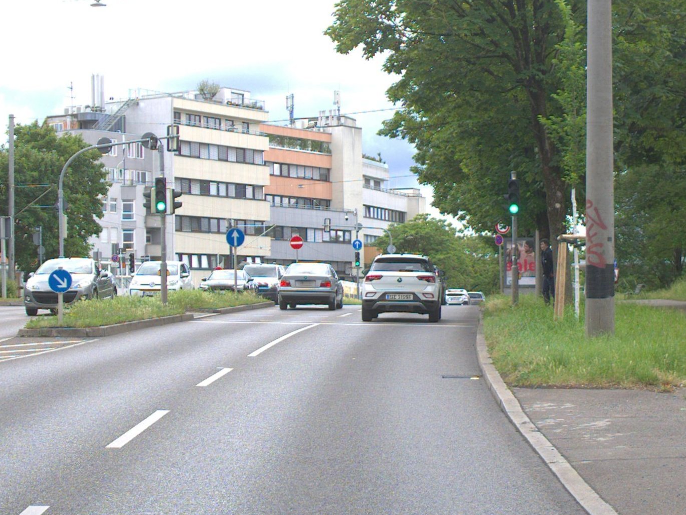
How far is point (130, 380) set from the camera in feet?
64.1

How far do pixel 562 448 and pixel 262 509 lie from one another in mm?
3932

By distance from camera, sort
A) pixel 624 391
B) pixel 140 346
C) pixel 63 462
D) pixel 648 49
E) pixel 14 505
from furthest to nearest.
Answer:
pixel 648 49 > pixel 140 346 > pixel 624 391 > pixel 63 462 > pixel 14 505

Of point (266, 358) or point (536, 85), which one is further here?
point (536, 85)

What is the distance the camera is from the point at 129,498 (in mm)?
10402

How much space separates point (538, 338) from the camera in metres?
24.5

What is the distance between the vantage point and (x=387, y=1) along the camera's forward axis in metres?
33.6

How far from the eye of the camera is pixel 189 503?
1016 cm

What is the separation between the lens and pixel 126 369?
21359mm

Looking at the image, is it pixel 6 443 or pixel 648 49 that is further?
pixel 648 49

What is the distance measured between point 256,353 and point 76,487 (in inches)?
587

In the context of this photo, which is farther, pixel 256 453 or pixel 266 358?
pixel 266 358

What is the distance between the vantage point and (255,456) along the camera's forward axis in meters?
12.7

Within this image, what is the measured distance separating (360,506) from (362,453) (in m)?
2.71

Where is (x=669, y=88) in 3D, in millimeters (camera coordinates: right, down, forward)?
(6376, -3274, 33733)

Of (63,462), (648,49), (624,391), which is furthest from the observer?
(648,49)

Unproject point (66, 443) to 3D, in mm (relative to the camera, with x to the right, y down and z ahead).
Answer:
(-2128, 1423, 13196)

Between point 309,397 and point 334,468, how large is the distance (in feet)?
18.6

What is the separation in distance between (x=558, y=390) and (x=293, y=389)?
2.89 metres

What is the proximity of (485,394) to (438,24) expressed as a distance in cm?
1757

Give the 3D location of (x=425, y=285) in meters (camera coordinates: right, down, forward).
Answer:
(1.85, 0.63, 38.51)

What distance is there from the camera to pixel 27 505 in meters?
9.97

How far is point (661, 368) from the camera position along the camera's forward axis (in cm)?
1862
